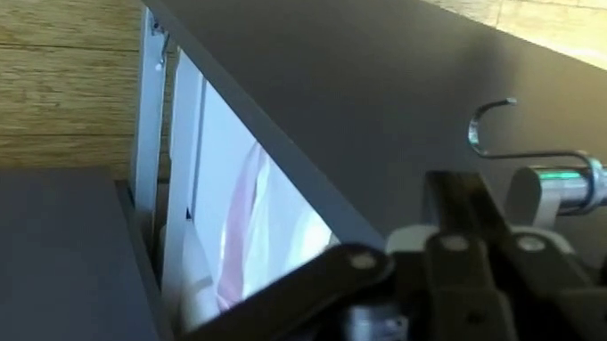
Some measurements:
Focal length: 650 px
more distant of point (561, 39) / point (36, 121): Point (561, 39)
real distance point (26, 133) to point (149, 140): 10 in
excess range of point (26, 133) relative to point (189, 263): 9 in
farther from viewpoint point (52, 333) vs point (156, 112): Point (156, 112)
